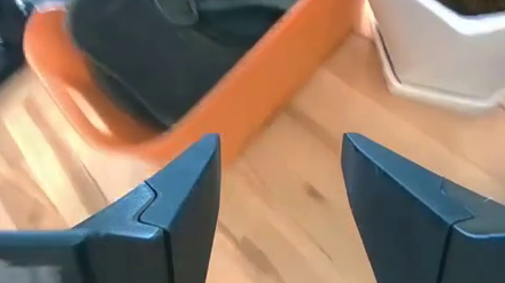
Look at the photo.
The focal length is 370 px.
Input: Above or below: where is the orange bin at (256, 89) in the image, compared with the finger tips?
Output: above
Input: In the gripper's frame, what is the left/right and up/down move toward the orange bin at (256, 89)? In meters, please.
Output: left by 0.009, down by 0.035
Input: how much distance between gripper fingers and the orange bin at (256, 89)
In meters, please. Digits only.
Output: 0.155
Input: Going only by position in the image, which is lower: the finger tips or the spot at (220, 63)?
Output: the finger tips
